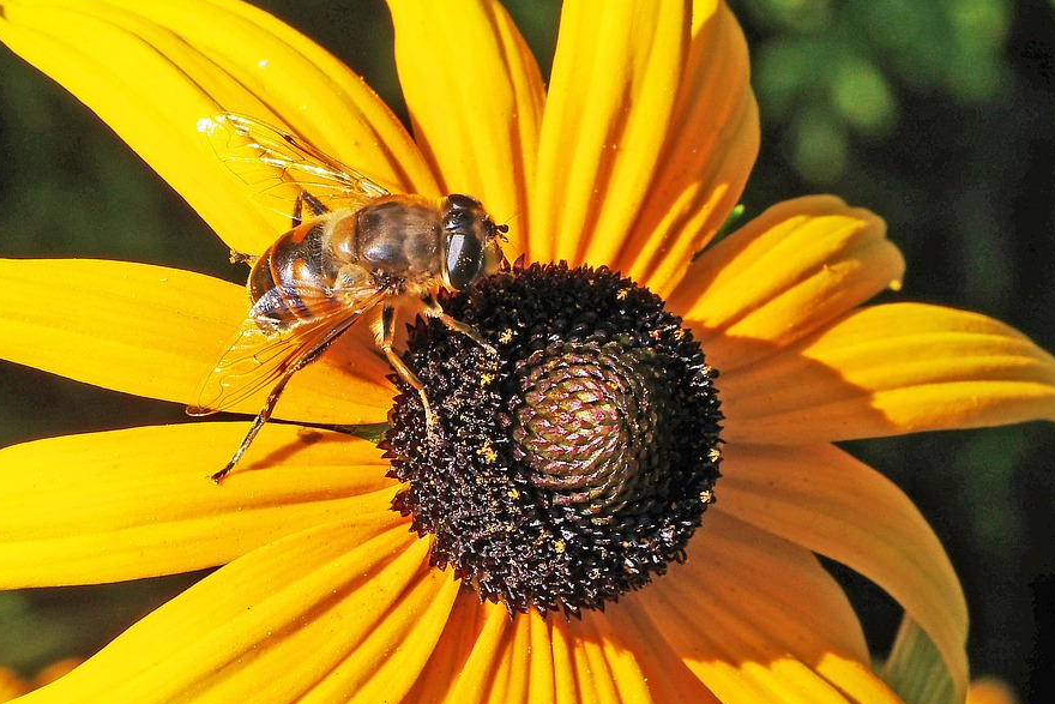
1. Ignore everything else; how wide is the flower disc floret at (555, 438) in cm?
approximately 1.7cm
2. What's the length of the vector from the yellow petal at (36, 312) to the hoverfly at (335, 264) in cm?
approximately 1.7cm
